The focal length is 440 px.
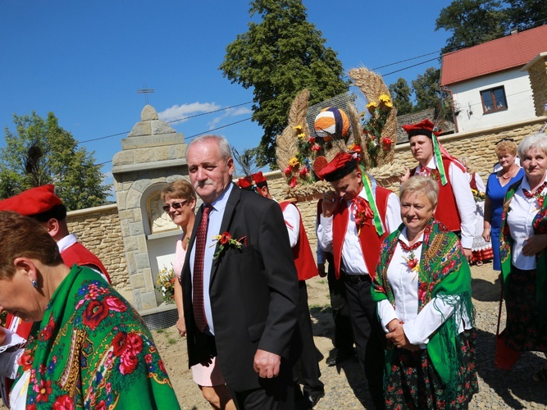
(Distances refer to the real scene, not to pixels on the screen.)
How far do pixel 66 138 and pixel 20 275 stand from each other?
3289 cm

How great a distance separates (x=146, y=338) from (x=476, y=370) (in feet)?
11.2

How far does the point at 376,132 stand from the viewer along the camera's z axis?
175 inches

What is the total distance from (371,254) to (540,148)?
1.47 meters

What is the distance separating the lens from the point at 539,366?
146 inches

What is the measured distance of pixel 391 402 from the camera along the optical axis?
2697 millimetres

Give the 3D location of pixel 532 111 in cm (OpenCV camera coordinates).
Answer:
(1690, -607, 2795)

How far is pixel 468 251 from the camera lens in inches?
144

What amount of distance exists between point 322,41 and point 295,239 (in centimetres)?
2241

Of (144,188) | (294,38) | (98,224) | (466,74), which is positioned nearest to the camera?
(144,188)

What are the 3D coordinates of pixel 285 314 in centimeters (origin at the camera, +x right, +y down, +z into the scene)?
(6, 55, 220)

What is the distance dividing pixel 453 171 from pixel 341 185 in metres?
1.22

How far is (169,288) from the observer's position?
24.0 ft

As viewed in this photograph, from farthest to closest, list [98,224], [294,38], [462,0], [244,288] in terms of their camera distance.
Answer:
[462,0] → [294,38] → [98,224] → [244,288]

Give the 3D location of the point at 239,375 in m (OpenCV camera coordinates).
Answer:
(-0.17, 0.88, 2.24)

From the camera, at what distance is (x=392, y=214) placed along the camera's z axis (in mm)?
3286

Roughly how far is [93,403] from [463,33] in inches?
2135

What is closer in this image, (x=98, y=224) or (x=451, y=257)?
(x=451, y=257)

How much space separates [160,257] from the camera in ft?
26.1

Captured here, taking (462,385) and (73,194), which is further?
(73,194)

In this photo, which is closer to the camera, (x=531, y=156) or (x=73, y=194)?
(x=531, y=156)

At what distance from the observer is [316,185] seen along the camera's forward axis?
5.01 metres

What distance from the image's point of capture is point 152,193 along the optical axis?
304 inches
